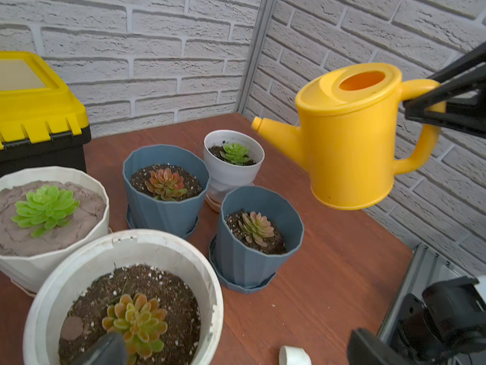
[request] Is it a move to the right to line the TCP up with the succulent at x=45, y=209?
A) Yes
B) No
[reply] B
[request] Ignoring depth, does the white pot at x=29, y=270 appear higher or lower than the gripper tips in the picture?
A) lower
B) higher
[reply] B
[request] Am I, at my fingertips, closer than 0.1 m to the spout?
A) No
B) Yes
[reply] A
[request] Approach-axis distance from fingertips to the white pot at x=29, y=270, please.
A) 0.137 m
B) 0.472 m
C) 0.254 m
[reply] A
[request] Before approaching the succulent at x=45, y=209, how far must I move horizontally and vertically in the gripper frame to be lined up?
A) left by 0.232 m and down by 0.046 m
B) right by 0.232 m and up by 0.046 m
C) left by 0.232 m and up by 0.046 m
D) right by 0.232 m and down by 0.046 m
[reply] A
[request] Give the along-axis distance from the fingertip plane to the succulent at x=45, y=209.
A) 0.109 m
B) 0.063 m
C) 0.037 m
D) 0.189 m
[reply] D
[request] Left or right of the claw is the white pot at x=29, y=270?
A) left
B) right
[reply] A
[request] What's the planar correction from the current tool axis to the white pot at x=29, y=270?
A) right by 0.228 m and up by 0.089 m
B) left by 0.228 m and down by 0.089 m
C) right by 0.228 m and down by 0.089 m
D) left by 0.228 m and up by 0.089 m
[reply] B
